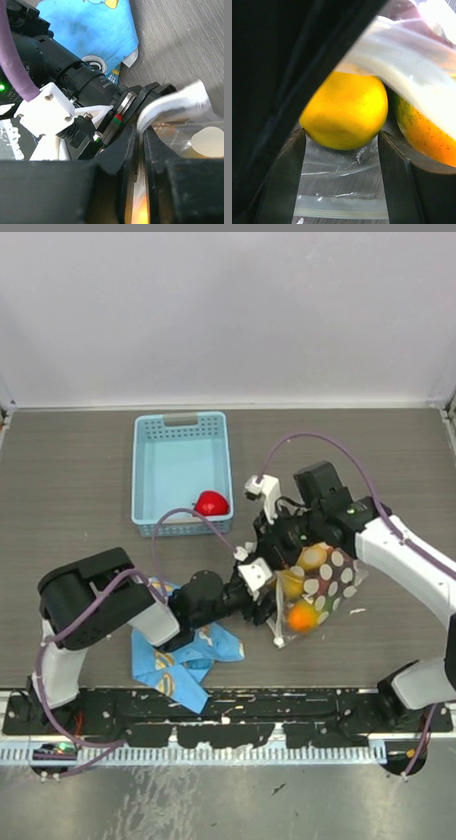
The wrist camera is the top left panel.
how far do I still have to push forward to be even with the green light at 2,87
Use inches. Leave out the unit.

0.2

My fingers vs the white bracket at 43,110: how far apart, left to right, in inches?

2.0 left

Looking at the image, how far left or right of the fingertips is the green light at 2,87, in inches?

3.4 left

